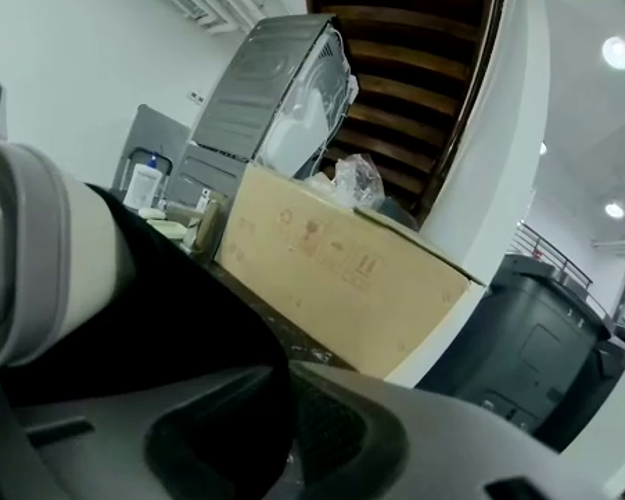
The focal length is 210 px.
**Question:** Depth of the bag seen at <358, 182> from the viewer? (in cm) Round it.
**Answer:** 53 cm.

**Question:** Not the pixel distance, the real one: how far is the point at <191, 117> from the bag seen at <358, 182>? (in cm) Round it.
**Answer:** 244 cm.

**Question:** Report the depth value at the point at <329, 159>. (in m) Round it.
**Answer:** 2.27 m.

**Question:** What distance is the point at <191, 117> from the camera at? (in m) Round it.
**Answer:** 1.92 m.

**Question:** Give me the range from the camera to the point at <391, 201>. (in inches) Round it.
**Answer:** 49 in.

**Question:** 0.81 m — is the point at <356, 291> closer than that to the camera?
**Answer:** Yes.

